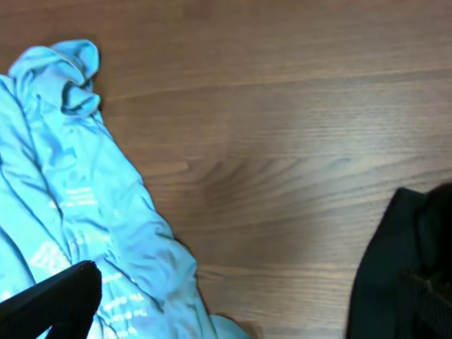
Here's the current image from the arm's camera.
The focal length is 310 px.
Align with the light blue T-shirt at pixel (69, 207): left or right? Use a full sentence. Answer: To grasp the light blue T-shirt at pixel (69, 207), the jaws have to slide left.
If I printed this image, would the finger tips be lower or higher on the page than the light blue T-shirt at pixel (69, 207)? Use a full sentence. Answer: The finger tips are lower in the image.
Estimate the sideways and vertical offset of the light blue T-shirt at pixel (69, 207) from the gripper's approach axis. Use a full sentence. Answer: The sideways and vertical offset from the gripper's axis to the light blue T-shirt at pixel (69, 207) is 224 millimeters left and 136 millimeters down.
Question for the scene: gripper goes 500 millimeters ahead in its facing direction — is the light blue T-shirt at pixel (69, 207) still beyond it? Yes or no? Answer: no
